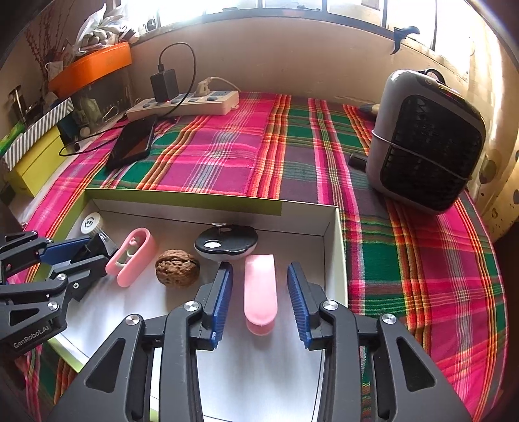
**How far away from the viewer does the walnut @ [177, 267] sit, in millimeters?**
The camera is 114 mm from the walnut @ [177, 267].

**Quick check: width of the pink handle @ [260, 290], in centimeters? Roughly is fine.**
Somewhere near 2 cm.

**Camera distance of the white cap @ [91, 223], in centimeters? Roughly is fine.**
Somewhere near 14 cm.

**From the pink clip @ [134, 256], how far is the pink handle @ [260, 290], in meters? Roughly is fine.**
They're about 0.09 m apart.

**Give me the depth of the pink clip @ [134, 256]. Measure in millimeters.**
Roughly 123 mm from the viewpoint.

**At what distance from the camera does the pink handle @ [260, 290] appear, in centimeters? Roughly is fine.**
10 cm, roughly.

